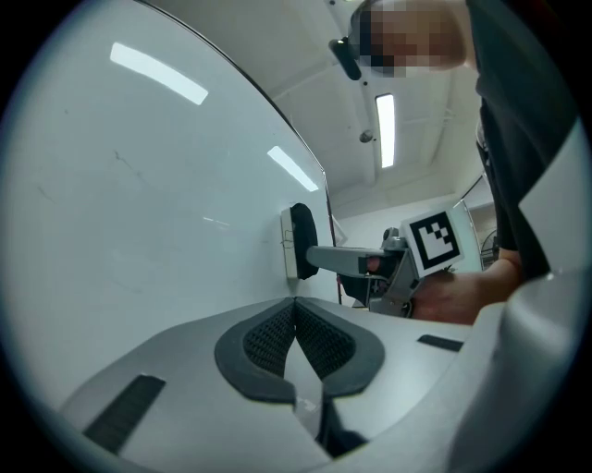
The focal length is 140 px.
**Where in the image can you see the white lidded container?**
not in view

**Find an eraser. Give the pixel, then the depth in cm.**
(299, 243), 20.4 cm

